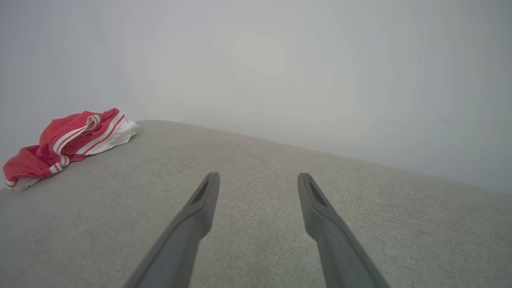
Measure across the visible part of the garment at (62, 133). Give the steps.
Actual size ≈ 8.7 cm
Edges: (55, 119), (75, 161)
Apparent size = sqrt((75 - 55)^2 + (161 - 119)^2) = 47 px
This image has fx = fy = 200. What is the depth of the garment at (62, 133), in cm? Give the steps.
Distance = focal length * actual size / apparent size = 200 * 8.7 / 47 = 37.0 cm
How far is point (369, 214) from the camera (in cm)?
21.2
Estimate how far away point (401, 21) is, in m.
0.308
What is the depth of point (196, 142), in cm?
38.9
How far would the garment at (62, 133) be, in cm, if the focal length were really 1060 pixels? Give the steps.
Distance = focal length * actual size / apparent size = 1060 * 8.7 / 47 = 196.2 cm
